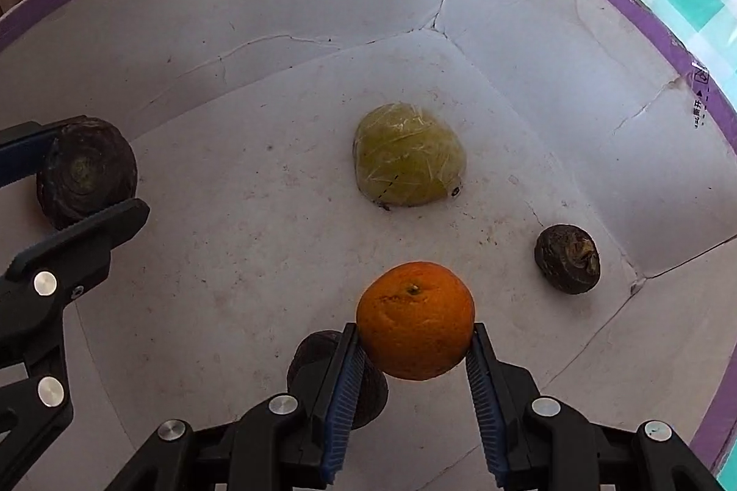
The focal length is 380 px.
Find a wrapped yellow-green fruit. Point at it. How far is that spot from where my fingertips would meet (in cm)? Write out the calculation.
Where the fingertips would meet: at (417, 346), depth ≈ 12.9 cm
Wrapped yellow-green fruit: at (409, 163), depth ≈ 17.8 cm
Forward = object depth − fingertip depth = 17.8 − 12.9 = 4.9 cm
Right of the fingertips ≈ -0.3 cm
Down from the fingertips ≈ -7.5 cm
Straight-line distance = √(forward² + right² + down²) = √(4.9² + (-0.3)² + (-7.5)²) = 9.0 cm
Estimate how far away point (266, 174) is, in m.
0.185
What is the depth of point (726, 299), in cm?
11.5
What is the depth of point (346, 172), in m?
0.196
